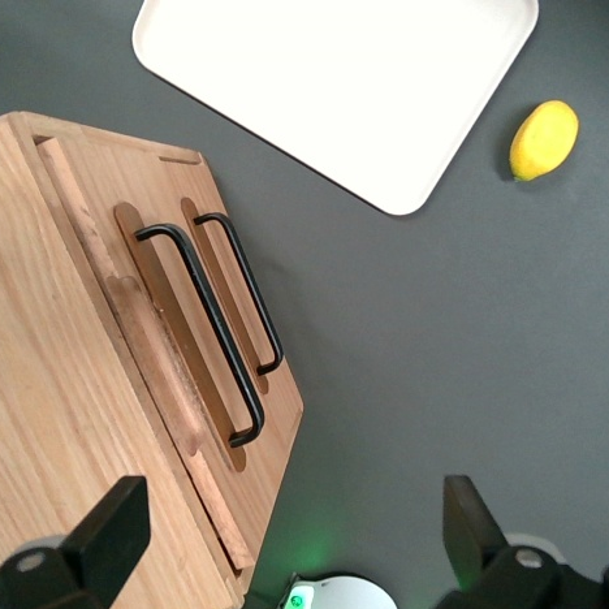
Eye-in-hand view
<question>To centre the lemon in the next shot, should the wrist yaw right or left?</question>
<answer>right</answer>
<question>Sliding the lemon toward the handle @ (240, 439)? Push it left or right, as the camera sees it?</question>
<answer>left</answer>
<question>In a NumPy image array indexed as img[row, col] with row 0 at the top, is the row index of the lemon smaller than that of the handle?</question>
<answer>yes</answer>
